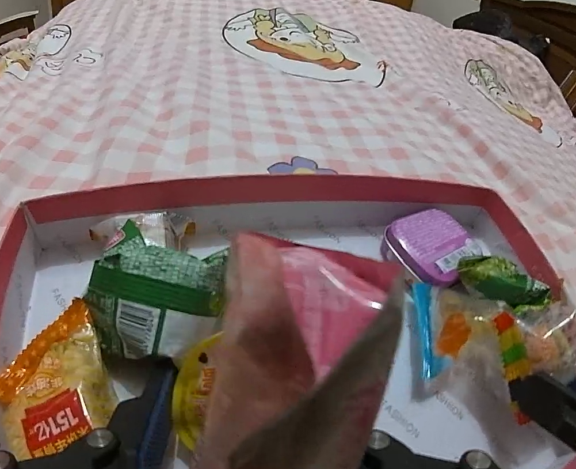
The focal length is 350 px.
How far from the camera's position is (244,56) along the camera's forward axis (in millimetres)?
448

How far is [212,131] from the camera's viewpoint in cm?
25.5

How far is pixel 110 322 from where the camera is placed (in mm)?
99

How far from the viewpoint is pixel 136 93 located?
30.0cm

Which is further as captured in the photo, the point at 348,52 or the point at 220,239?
the point at 348,52

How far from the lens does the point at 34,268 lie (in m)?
0.132

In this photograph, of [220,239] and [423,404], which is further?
[220,239]

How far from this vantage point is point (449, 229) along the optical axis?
0.188m

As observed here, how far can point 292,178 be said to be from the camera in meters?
0.169

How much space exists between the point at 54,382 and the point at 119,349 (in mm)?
25

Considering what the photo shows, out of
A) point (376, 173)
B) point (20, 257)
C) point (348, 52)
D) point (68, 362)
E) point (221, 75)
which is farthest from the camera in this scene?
point (348, 52)

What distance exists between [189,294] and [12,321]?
81 millimetres

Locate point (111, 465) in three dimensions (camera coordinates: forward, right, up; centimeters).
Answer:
(5.8, -3.8, -5.1)

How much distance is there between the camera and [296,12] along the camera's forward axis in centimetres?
64.9

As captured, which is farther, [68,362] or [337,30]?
[337,30]

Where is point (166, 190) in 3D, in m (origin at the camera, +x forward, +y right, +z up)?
(0.151, -0.054, 0.020)

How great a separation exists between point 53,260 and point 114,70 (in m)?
0.305

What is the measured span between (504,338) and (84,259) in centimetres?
18.5

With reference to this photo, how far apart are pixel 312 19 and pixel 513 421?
0.749 metres

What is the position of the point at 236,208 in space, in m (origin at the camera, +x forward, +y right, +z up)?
(0.168, -0.024, 0.013)

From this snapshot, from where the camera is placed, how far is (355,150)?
29.4cm

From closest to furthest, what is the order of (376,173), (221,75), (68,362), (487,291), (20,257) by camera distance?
(68,362), (20,257), (487,291), (376,173), (221,75)

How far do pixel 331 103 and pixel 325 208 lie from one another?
222 millimetres
